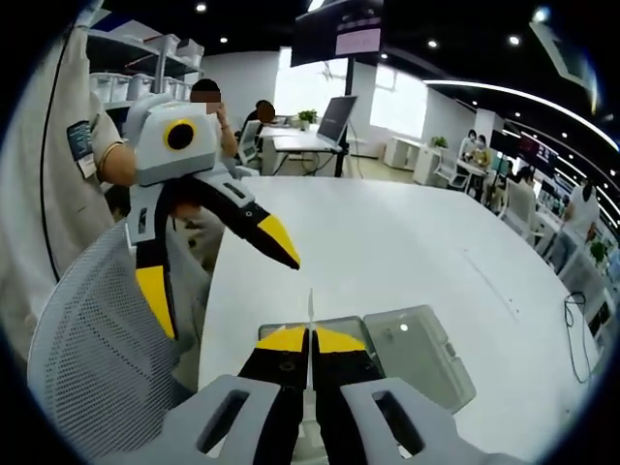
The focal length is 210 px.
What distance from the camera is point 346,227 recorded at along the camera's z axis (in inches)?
18.38

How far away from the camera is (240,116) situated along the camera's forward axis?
3735 millimetres

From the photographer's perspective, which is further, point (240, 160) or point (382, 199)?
point (240, 160)

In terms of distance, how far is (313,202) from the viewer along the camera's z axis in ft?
1.834

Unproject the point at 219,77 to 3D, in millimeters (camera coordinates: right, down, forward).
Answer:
(-2035, -3552, 3191)

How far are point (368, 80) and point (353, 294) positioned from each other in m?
5.178

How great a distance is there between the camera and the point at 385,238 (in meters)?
0.439

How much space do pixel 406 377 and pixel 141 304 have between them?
313 millimetres

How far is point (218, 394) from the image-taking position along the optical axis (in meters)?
0.045

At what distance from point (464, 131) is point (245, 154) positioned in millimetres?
6020

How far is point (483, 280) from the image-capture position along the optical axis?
335 millimetres

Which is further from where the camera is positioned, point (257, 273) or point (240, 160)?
point (240, 160)

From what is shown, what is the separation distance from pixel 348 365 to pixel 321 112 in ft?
15.642

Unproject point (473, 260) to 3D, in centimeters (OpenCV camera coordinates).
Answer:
(41.2, 6.1, 39.7)

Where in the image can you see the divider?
(310,308)

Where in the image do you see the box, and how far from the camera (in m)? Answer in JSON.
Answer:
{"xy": [412, 354], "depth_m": 0.191}

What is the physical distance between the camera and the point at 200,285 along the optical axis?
28.0cm

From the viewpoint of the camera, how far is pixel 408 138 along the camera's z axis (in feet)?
14.307

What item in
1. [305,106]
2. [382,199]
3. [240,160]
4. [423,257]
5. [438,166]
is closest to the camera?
[423,257]
